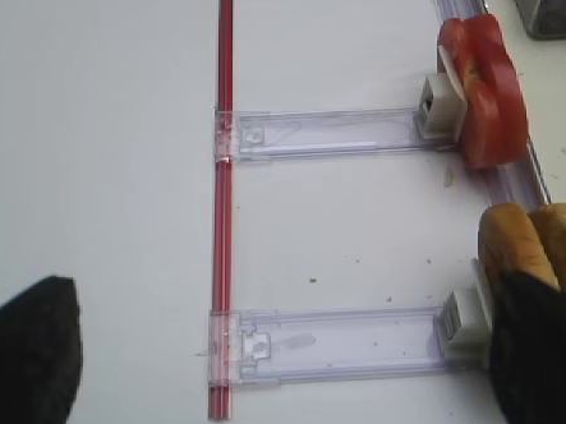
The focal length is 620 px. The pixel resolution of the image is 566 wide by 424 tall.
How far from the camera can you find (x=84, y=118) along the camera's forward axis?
0.420m

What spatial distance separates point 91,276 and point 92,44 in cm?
18.8

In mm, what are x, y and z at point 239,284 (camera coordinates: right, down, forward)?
(-25, 41, 356)

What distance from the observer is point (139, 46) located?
0.452m

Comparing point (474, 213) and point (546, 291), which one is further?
point (474, 213)

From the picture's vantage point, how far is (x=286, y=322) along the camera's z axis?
343mm

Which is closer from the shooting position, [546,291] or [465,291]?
[546,291]

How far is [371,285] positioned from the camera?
1.156 ft

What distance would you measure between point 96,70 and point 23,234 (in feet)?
0.435

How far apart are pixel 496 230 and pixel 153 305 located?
186mm

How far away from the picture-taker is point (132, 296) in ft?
1.162

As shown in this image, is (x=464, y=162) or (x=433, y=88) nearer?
(x=433, y=88)

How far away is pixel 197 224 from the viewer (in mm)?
376

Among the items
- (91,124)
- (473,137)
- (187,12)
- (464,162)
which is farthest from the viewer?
(187,12)

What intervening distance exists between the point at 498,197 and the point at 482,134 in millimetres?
55

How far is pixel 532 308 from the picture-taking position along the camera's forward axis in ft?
0.338

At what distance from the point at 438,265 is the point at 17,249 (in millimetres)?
245

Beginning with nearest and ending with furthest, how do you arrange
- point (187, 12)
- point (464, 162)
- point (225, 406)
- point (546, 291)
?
point (546, 291) → point (225, 406) → point (464, 162) → point (187, 12)

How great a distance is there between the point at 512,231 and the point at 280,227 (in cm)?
14.4

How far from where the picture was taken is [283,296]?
351 mm

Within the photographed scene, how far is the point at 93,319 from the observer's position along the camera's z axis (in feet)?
1.144

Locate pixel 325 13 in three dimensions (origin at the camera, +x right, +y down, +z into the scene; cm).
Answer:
(3.2, -14.9, 46.3)

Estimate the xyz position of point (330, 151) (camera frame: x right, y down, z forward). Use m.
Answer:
(0.030, -0.039, 0.399)
